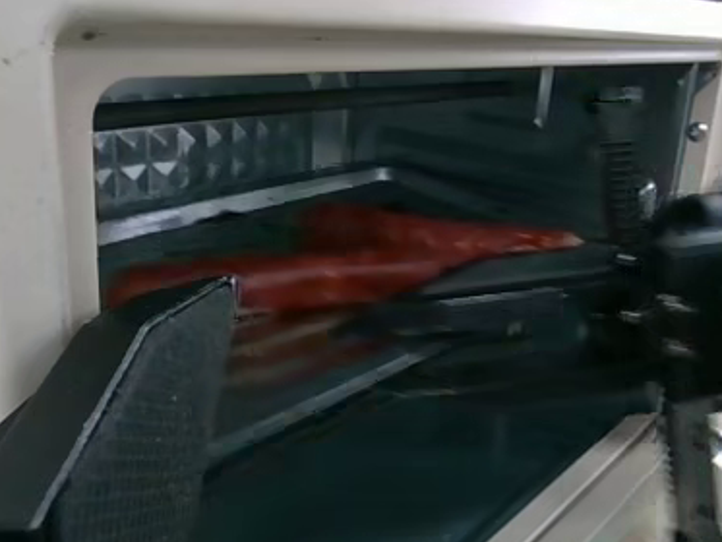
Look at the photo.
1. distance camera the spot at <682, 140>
roughly 0.312 meters
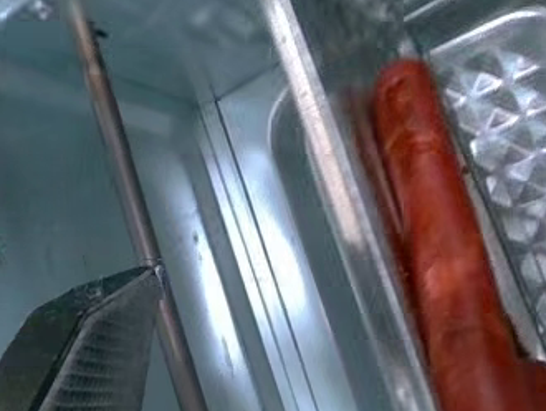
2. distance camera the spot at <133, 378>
roughly 0.089 meters
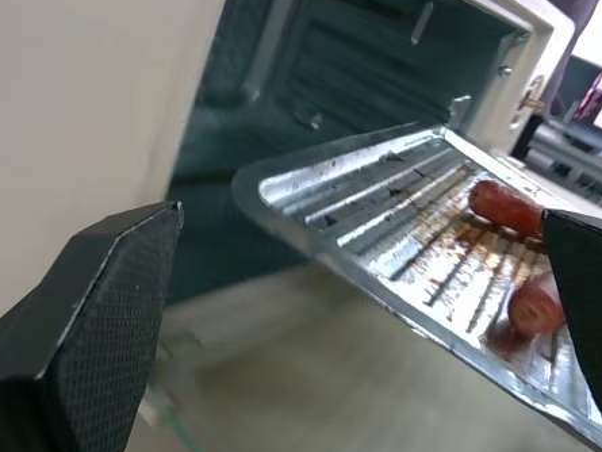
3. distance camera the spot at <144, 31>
roughly 0.137 meters
